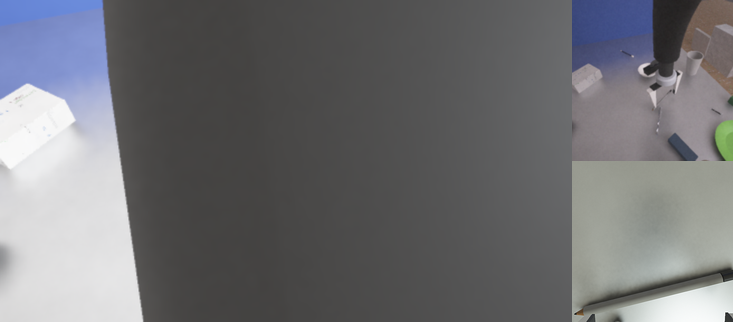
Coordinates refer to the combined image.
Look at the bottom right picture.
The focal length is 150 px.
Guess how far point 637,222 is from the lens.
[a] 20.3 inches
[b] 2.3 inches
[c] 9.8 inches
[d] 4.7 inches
[d]
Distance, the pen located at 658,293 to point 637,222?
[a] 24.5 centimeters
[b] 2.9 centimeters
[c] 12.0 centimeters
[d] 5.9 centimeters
[d]
